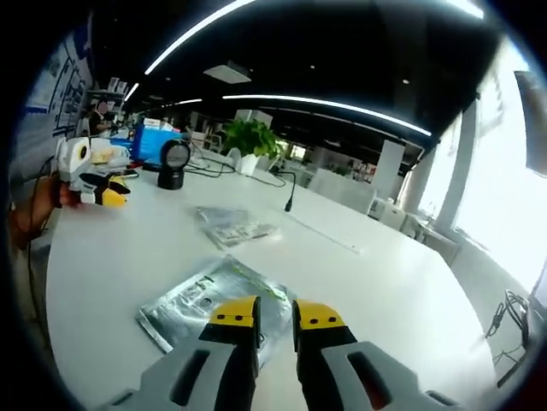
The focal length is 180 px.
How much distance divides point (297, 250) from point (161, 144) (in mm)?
743

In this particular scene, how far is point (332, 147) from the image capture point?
542.7cm

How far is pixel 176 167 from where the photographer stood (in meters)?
0.424

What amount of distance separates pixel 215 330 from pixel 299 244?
32.1 centimetres

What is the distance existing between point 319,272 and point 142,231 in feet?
1.012

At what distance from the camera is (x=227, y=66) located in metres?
2.757

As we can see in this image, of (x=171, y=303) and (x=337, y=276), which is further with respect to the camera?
(x=337, y=276)

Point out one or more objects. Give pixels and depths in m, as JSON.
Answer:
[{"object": "black scanner", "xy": [173, 162], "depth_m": 0.413}, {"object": "table", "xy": [410, 282], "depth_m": 0.327}]

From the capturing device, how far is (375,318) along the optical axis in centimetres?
21.0

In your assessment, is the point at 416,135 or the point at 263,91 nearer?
the point at 416,135

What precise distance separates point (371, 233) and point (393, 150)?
5179 mm

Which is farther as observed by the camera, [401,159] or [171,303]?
[401,159]

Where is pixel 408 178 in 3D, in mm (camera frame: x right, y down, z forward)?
(3938, -1029, 4685)

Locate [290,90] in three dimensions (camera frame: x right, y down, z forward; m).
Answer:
(0.167, -2.954, 3.733)

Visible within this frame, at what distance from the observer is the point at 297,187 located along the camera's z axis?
1.049 metres

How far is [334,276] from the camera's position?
11.75 inches

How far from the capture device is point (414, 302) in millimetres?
253

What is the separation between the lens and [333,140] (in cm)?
531.1
